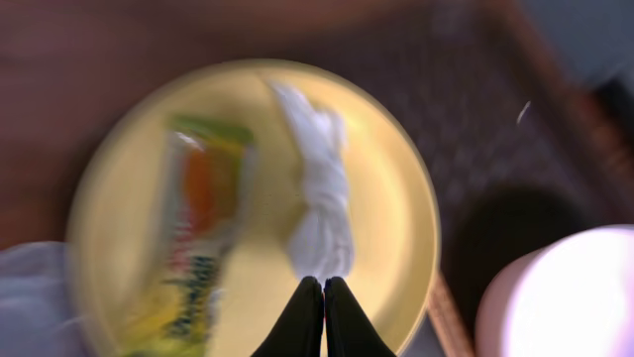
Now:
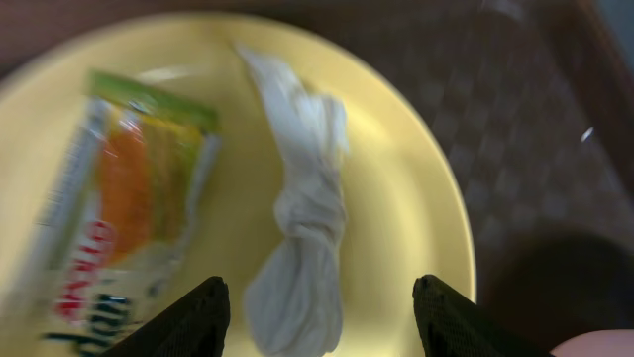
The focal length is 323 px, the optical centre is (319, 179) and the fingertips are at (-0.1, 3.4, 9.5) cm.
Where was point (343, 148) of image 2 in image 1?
[344, 145]
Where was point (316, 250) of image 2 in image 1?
[329, 213]
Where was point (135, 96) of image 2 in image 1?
[199, 127]
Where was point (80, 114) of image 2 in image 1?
[166, 144]
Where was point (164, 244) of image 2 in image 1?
[229, 220]
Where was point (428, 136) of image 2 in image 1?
[400, 130]
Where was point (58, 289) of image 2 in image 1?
[166, 253]
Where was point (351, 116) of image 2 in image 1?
[348, 123]
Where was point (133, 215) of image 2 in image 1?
[207, 204]
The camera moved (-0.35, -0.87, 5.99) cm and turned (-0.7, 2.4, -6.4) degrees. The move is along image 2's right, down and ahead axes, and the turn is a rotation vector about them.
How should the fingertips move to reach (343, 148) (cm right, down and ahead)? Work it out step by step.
In image 1: (344, 145)
Lens distortion: small
Corrected for the turn = (344, 145) rotated by (0.7, -2.4, 6.4) degrees = (334, 143)
Disparity in x = 334 - 343 = -9 px, too small to triangulate
Depth by eye ≈ 13.2 cm
Right of the camera = (x - centre x) · depth / focal length = (343 - 319) · 13.2 / 323 = 1.0 cm
Down from the camera = (y - centre y) · depth / focal length = (148 - 179) · 13.2 / 323 = -1.3 cm
From the fingertips = (right, down, depth) - fingertips = (1.0, -1.3, 13.2) - (-0.1, 3.4, 9.5) = (1.1, -4.7, 3.7) cm
Would the fingertips close on that exact spot? no
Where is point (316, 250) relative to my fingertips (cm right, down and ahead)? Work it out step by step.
In image 1: (329, 213)
Lens distortion: small
Corrected for the turn = (329, 213) rotated by (0.7, -2.4, 6.4) degrees = (312, 209)
Disparity in y = 209 - 250 = -41 px
Pixels from centre = 209 - 179 = 30 px
Depth = (focal length · move down - pixels from centre · move ahead) / disparity = (323 · (-0.87) - 30 · 5.99) / (-41) = (-281.01 - 179.7) / (-41) = -460.71 / (-41) = 11.2 cm
Right of the camera = (x - centre x) · depth / focal length = (316 - 319) · 11.2 / 323 = -0.1 cm
Down from the camera = (y - centre y) · depth / focal length = (250 - 179) · 11.2 / 323 = 2.5 cm
From the fingertips = (right, down, depth) - fingertips = (-0.1, 2.5, 11.2) - (-0.1, 3.4, 9.5) = (0.0, -0.9, 1.7) cm
Would the fingertips close on that exact spot? no
